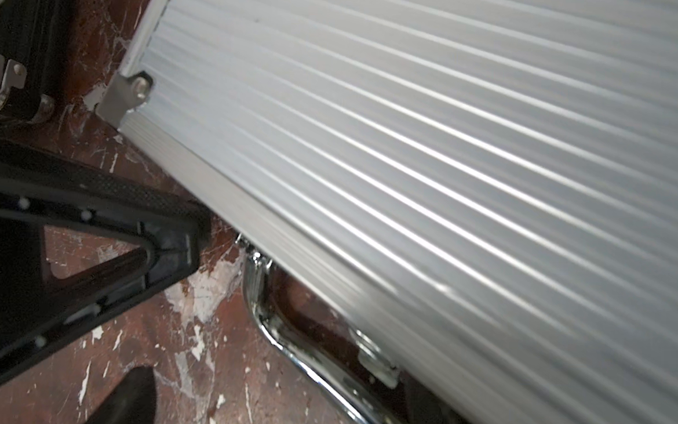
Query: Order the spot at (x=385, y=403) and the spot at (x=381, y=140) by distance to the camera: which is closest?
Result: The spot at (x=381, y=140) is nearer.
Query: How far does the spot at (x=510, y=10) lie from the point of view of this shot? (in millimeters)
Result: Roughly 78 mm from the viewpoint.
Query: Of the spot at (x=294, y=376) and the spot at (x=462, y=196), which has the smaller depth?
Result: The spot at (x=462, y=196) is in front.
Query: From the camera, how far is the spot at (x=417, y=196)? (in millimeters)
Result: It's roughly 80 mm from the lens.
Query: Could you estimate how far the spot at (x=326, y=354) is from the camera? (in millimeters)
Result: Close to 148 mm.
